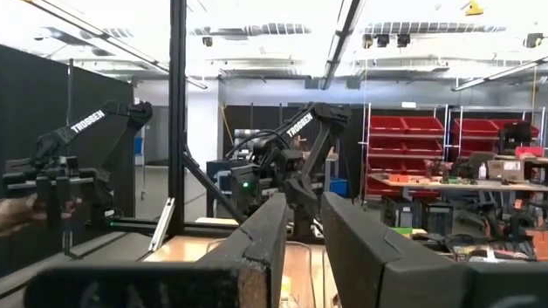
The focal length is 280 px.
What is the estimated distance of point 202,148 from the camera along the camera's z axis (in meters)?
4.94

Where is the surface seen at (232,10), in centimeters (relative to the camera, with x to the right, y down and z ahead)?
(-51.1, -176.2, 344.8)

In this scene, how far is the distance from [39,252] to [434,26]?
5.08 m

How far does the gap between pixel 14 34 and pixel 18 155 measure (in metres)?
2.56

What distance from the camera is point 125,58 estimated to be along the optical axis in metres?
4.43

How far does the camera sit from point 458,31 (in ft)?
12.57

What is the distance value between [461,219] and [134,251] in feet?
13.11

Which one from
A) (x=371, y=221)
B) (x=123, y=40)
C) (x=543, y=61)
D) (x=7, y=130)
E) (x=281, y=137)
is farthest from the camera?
(x=543, y=61)

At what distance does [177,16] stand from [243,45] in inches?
151.15

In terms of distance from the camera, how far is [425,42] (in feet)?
14.42

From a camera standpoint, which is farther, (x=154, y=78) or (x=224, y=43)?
(x=154, y=78)

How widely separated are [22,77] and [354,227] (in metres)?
2.87

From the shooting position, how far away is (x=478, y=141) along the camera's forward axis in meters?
4.42

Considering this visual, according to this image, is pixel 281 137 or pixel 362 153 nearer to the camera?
pixel 281 137

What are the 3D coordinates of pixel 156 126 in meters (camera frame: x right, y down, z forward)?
(-2.132, -0.507, 5.097)

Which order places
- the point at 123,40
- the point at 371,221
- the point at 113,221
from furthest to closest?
the point at 123,40 > the point at 113,221 > the point at 371,221

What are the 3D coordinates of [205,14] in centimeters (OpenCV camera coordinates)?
(-86.0, -175.1, 351.0)

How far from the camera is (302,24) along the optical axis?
11.230 ft

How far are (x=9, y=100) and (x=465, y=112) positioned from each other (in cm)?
580.6

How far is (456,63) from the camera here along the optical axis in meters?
4.71

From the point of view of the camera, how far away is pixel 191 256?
65.9 centimetres

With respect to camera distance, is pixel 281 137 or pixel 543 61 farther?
pixel 543 61

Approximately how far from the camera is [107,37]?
12.351 ft
